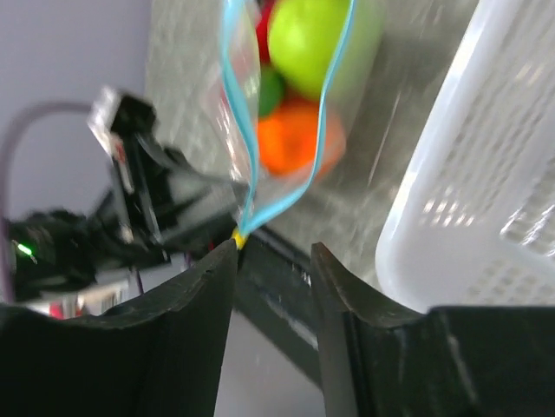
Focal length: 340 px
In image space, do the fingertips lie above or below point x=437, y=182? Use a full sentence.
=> In the camera image, the fingertips are below point x=437, y=182.
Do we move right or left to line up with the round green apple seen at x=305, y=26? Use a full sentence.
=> Horizontally, the round green apple seen at x=305, y=26 is offset from the gripper to the right.
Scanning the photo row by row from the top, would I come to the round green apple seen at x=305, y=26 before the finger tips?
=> Yes.
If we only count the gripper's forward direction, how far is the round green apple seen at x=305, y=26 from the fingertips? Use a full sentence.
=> For the fingertips to be even with the round green apple seen at x=305, y=26, the arm must advance 15.1 centimetres.
